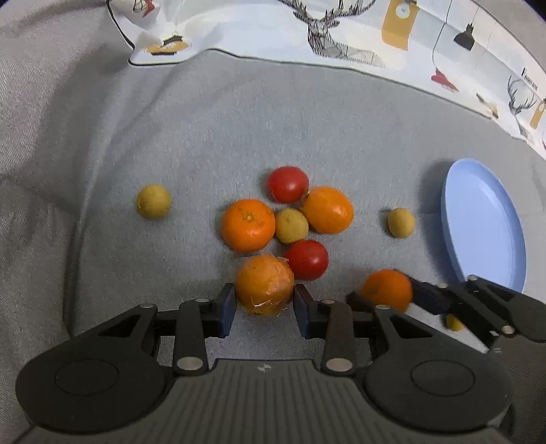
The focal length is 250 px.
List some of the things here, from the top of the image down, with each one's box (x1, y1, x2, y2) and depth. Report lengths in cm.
1. red cherry tomato: [267, 166, 309, 204]; 19.3 cm
2. green olive: [136, 184, 171, 220]; 17.3 cm
3. green olive: [387, 208, 415, 238]; 20.7 cm
4. green olive: [275, 208, 309, 244]; 18.5 cm
5. red cherry tomato: [284, 240, 329, 280]; 17.4 cm
6. green olive: [445, 314, 465, 332]; 18.4 cm

